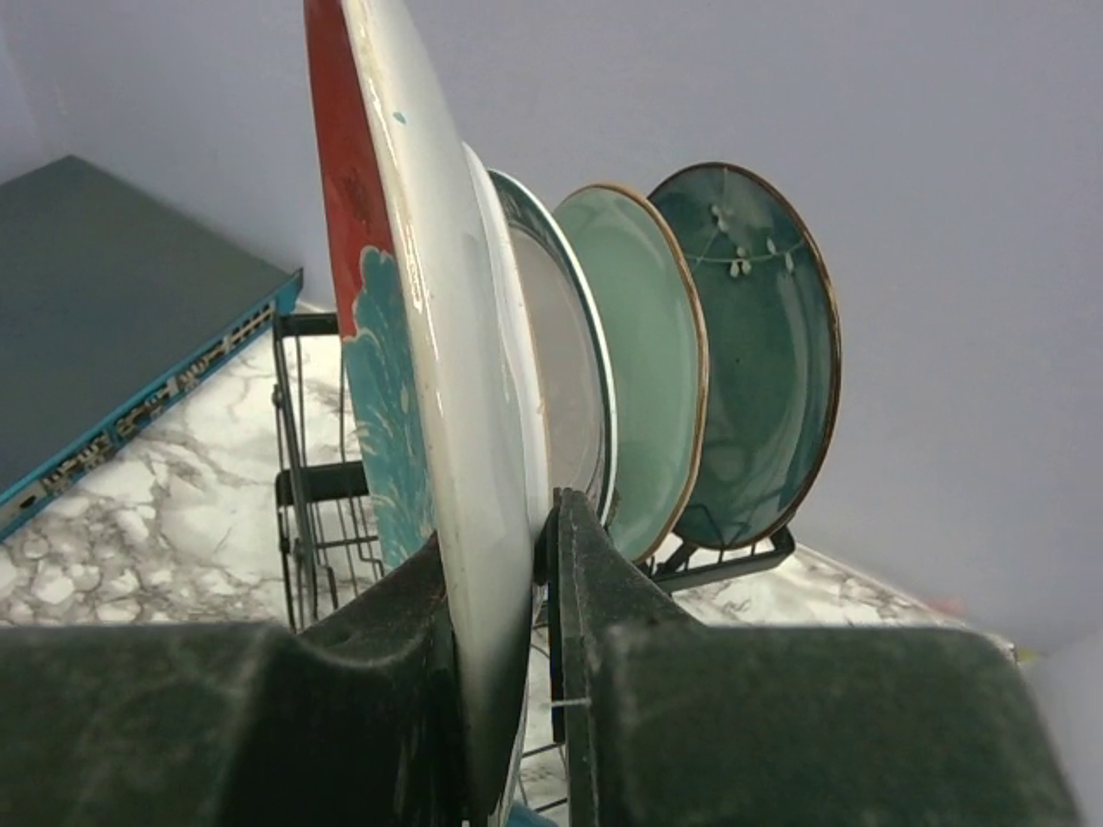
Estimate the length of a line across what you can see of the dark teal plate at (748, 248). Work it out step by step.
Real size ≈ 18.2 cm
Opposite edges: (737, 167), (764, 536)
Apparent size = √((764 − 737)² + (536 − 167)²) = 370 px
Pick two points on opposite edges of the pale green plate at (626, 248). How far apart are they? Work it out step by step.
Real size ≈ 16.1 cm
Opposite edges: (614, 187), (673, 524)
Apparent size = √((673 − 614)² + (524 − 187)²) = 342 px
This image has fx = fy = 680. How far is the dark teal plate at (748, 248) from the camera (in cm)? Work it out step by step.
Distance = focal length × real size / apparent size = 680 × 18.2 / 370 = 33.4 cm
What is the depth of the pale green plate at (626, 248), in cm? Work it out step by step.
Distance = focal length × real size / apparent size = 680 × 16.1 / 342 = 32.0 cm
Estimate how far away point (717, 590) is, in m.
0.649
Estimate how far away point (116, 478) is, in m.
0.561
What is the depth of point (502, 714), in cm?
9.8
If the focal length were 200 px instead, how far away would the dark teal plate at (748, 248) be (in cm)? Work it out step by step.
Distance = focal length × real size / apparent size = 200 × 18.2 / 370 = 9.8 cm
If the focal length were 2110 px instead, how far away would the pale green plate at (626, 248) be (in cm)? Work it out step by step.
Distance = focal length × real size / apparent size = 2110 × 16.1 / 342 = 99.3 cm
